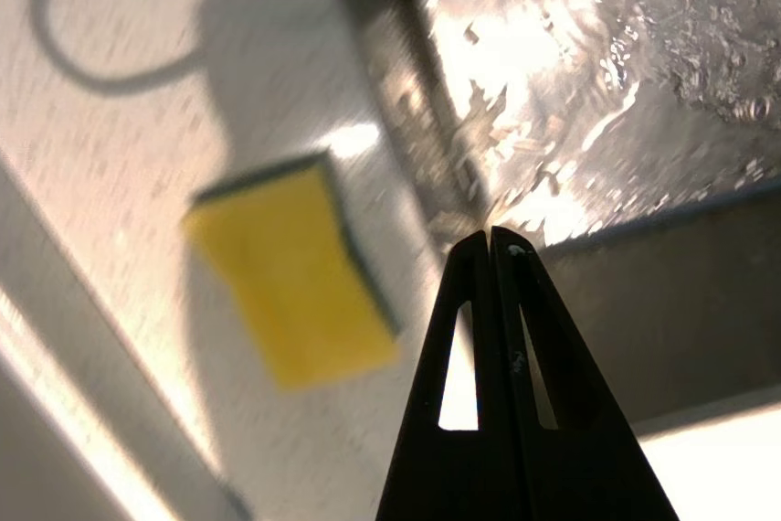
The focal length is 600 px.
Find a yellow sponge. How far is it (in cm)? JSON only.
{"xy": [264, 220], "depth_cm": 24.0}
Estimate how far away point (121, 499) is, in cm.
27.1
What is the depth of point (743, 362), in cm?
34.1
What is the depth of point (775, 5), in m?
0.435
